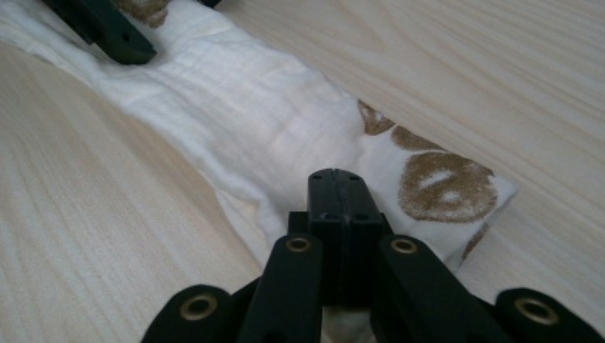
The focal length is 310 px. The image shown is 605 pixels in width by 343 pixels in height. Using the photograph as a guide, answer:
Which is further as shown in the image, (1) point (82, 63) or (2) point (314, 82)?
(1) point (82, 63)

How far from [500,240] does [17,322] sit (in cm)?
17.1

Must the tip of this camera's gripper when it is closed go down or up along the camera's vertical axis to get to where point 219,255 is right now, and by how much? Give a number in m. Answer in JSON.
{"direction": "down", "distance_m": 0.022}

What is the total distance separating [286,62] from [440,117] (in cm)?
6.9

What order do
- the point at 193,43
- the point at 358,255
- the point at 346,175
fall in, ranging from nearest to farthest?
the point at 358,255 → the point at 346,175 → the point at 193,43

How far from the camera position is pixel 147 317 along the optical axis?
0.105 m

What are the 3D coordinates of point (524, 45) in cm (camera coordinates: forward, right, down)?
(14.5, 10.5, -6.0)

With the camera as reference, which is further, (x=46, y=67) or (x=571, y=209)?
(x=46, y=67)

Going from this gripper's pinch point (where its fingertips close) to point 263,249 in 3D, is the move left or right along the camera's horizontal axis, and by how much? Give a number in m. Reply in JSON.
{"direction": "left", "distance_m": 0.020}

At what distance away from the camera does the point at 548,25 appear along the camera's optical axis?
0.149 metres

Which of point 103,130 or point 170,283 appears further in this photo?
point 103,130

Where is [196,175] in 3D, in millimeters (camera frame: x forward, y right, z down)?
(126, -43, 1)

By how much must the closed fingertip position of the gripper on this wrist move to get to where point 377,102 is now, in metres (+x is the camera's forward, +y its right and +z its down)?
(0.025, 0.025, -0.039)

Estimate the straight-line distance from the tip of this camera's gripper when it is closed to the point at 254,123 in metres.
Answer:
0.037

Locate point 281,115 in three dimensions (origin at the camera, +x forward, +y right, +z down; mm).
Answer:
(112, -7, -21)

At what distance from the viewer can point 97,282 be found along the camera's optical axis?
111 mm

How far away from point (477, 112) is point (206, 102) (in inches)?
4.48

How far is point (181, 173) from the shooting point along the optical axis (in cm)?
12.8

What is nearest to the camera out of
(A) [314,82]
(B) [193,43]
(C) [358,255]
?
(C) [358,255]

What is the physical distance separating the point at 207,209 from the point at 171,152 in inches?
1.26

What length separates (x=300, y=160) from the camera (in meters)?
0.102

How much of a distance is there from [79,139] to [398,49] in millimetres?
154

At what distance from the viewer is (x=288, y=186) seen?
99 millimetres

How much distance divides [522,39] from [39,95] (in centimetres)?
23.6

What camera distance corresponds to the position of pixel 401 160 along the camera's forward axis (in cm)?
9.7

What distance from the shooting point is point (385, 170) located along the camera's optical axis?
0.319ft

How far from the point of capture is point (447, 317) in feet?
0.162
